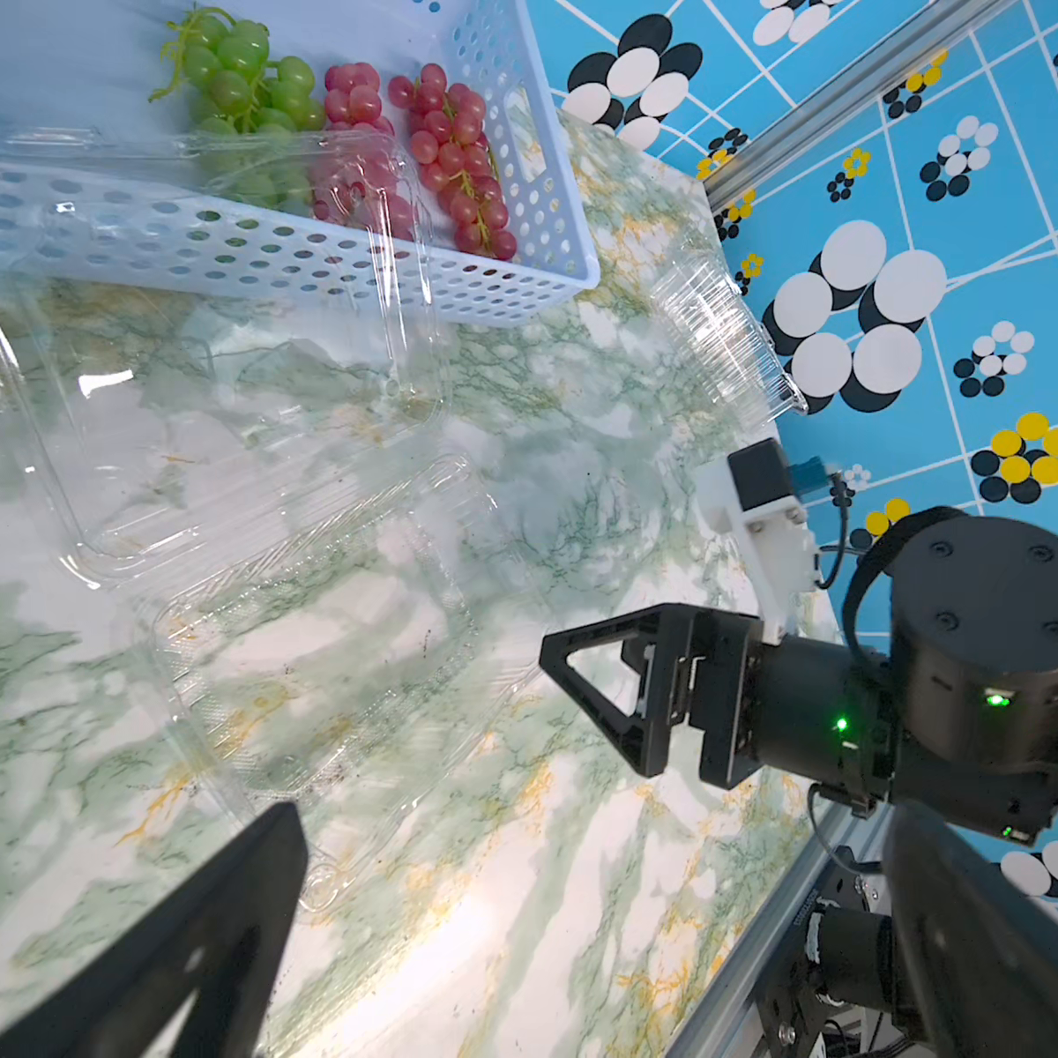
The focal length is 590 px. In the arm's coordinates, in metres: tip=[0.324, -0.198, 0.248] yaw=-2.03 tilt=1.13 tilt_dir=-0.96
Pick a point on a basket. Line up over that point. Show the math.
Basket: pixel (11, 71)
Where the gripper would land: (176, 816)
Error right in the picture ≈ -0.142 m
Error up in the picture ≈ 0.279 m
Picture right, in the arm's axes = (cos(yaw), sin(yaw)) = (cos(-2.03), sin(-2.03)) = (-0.443, -0.896)
Picture up, in the arm's axes = (-sin(yaw), cos(yaw)) = (0.896, -0.443)
Move = error right × picture right + error up × picture up = -0.142 × (-0.443, -0.896) + 0.279 × (0.896, -0.443) = (0.313, 0.004) m
New position = tip + move = (0.324, -0.198) + (0.313, 0.004) = (0.637, -0.194) m
Length of the move = √(0.313² + 0.004²) = 0.313 m
Lined up before moving (within 0.02 m)? 0.313 ≥ 0.02, so no
